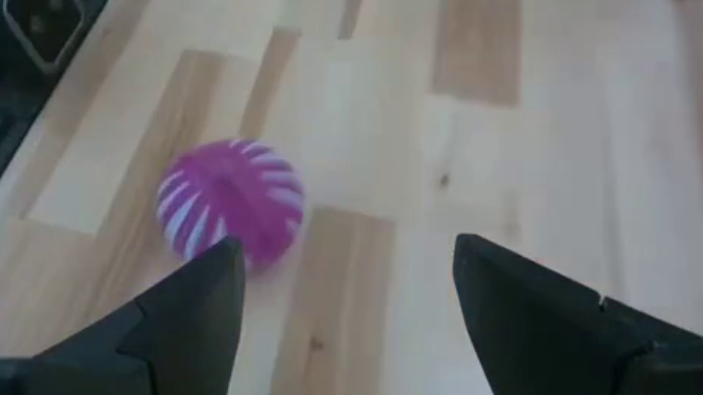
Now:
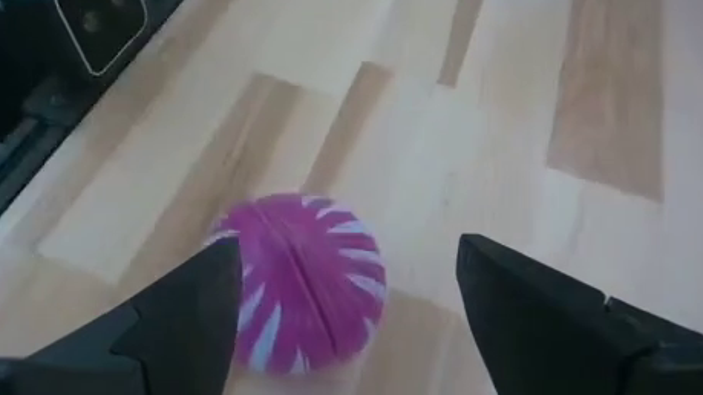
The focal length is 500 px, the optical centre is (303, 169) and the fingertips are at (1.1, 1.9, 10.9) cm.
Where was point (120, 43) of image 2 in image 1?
[64, 39]
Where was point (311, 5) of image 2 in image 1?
out of view
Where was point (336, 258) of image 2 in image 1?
[262, 180]
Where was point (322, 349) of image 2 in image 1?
[260, 247]
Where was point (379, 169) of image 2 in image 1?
[296, 113]
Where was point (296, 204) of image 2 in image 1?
[228, 146]
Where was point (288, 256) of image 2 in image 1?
[226, 183]
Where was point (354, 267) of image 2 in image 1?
[276, 184]
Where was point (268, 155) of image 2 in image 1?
[205, 115]
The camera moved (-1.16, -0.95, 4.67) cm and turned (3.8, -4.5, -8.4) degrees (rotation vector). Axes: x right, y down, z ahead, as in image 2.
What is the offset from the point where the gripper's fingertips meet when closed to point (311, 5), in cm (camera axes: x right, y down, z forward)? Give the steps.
Same point in image 1: out of view, so can't triangulate
Estimated depth ≈ 25.4 cm
Right of the camera = (x - centre x) · depth / focal length = (311 - 303) · 25.4 / 500 = 0.4 cm
Down from the camera = (y - centre y) · depth / focal length = (5 - 169) · 25.4 / 500 = -8.3 cm
Offset = (right, down, depth) - fingertips = (0.4, -8.3, 25.4) - (1.1, 1.9, 10.9) = (-0.7, -10.2, 14.5) cm
Between the fingers? no
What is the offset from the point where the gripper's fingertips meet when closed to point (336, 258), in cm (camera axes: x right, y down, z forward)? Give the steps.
Same point in image 1: (262, 180)
Lens distortion: small
With the camera's turn undone = (262, 180) rotated by (-3.8, 4.5, 8.4) degrees = (298, 210)
Shift in y = 210 - 258 = -48 px
Pixels from centre = 210 - 169 = 41 px
Depth = (focal length · move down - pixels from centre · move ahead) / shift = (500 · (-0.95) - 41 · 4.67) / (-48) = (-475 - 191.47) / (-48) = -666.47 / (-48) = 13.9 cm
Right of the camera = (x - centre x) · depth / focal length = (336 - 303) · 13.9 / 500 = 0.9 cm
Down from the camera = (y - centre y) · depth / focal length = (258 - 169) · 13.9 / 500 = 2.5 cm
Offset = (right, down, depth) - fingertips = (0.9, 2.5, 13.9) - (1.1, 1.9, 10.9) = (-0.2, 0.6, 3.0) cm
Between the fingers? no
